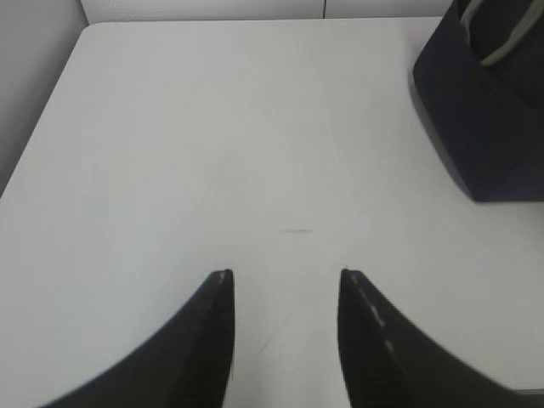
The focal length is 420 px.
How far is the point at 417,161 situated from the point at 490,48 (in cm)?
13.9

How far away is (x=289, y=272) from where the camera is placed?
15.28 inches

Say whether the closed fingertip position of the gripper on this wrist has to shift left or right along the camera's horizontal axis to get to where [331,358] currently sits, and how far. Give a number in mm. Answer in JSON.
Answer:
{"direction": "right", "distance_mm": 46}

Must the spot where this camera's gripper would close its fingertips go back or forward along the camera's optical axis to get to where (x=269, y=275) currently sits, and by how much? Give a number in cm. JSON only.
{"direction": "forward", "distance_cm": 26.5}

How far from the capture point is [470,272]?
386 mm

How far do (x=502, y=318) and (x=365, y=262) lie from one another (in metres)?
0.121

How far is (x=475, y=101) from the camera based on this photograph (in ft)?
1.392

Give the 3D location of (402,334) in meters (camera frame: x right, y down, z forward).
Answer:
(0.026, 0.028, 0.083)

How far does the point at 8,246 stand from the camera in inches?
16.04

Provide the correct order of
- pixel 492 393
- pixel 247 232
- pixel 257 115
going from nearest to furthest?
1. pixel 492 393
2. pixel 247 232
3. pixel 257 115

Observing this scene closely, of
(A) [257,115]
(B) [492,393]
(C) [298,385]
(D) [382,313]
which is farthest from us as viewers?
(A) [257,115]

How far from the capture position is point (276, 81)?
0.570 metres

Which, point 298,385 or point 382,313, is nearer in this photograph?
point 382,313

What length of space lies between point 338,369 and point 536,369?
15.6 cm

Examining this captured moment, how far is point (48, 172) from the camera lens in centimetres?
46.9

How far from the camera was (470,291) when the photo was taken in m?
0.374

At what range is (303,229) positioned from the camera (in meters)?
0.418

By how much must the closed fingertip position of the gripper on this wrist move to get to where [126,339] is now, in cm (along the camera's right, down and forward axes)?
(-12.3, 9.2, 22.9)

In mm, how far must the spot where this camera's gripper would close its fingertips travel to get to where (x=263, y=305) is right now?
257

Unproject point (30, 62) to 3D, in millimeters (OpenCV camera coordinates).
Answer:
(-314, -165, 547)

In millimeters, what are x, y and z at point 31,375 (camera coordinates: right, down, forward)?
(-189, 145, 330)

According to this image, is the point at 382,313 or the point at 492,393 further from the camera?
the point at 382,313

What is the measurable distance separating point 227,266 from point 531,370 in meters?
0.264

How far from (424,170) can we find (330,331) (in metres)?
0.216

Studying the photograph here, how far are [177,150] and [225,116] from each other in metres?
0.080

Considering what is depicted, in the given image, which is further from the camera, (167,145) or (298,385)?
(167,145)

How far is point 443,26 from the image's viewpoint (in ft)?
1.611
